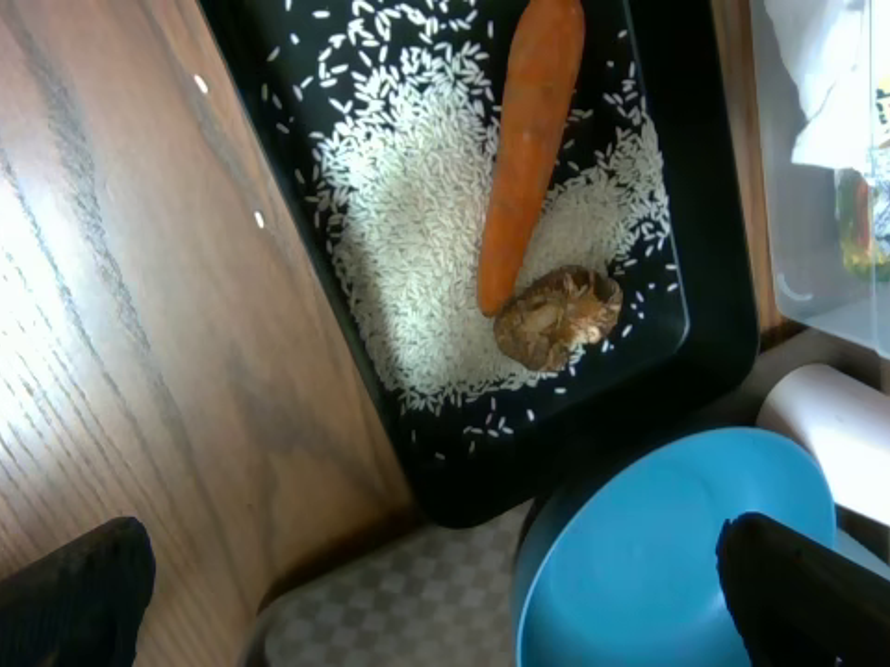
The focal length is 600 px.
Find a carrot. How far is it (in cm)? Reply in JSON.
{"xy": [551, 30], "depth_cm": 23.4}
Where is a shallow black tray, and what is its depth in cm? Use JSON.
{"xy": [686, 354], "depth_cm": 33.0}
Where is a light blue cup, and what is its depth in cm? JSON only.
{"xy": [616, 591], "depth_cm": 37.2}
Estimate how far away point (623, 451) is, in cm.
30.4
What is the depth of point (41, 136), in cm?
21.6
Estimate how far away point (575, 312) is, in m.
0.278
